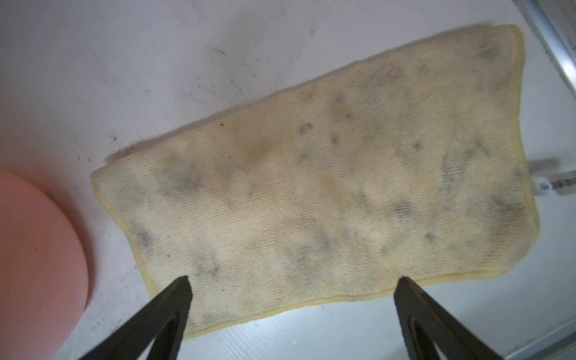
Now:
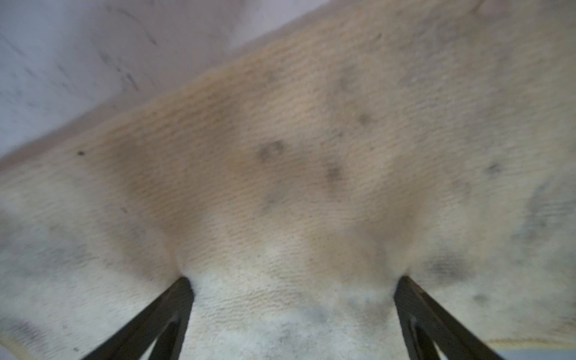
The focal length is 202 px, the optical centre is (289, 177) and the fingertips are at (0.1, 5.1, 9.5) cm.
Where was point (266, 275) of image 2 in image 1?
[295, 206]
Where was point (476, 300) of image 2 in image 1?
[427, 238]
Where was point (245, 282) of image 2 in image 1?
[282, 210]
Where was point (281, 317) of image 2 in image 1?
[301, 236]
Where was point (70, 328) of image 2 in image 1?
[170, 238]
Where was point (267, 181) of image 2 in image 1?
[302, 145]
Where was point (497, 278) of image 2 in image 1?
[436, 220]
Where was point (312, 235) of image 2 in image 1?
[323, 180]
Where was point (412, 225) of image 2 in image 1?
[378, 176]
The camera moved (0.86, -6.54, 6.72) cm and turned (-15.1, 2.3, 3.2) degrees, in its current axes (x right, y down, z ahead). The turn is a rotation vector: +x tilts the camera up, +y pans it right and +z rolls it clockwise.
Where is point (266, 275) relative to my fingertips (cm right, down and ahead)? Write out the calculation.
Match in image 1: (295, 206)
Lens distortion: small
With the camera's turn undone = (295, 206) rotated by (15.1, -2.3, -3.2) degrees = (287, 152)
Shift in y = 152 - 275 = -123 px
Pixels from centre = 152 - 177 = -25 px
Depth = (focal length × move down - pixels from centre × move ahead) / shift = (202 × (-6.54) - (-25) × 6.72) / (-123) = (-1321.08 - (-168)) / (-123) = -1153.08 / (-123) = 9.4 cm
Right of the camera ≈ -1.1 cm
Down from the camera ≈ 4.2 cm
Offset = (right, down, depth) - fingertips = (-1.1, 4.2, 9.4) - (0.1, 5.1, 9.5) = (-1.2, -0.9, -0.1) cm
Between the fingers? yes
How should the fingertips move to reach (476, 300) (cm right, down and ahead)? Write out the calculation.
Match in image 1: (427, 238)
Lens distortion: small
With the camera's turn undone = (427, 238) rotated by (15.1, -2.3, -3.2) degrees = (412, 175)
Shift in y = 175 - 300 = -125 px
Pixels from centre = 175 - 177 = -2 px
Depth = (focal length × move down - pixels from centre × move ahead) / shift = (202 × (-6.54) - (-2) × 6.72) / (-125) = (-1321.08 - (-13.44)) / (-125) = -1307.64 / (-125) = 10.5 cm
Right of the camera ≈ 9.7 cm
Down from the camera ≈ 6.0 cm
Offset = (right, down, depth) - fingertips = (9.7, 6.0, 10.5) - (0.1, 5.1, 9.5) = (9.6, 0.9, 1.0) cm
Between the fingers? no
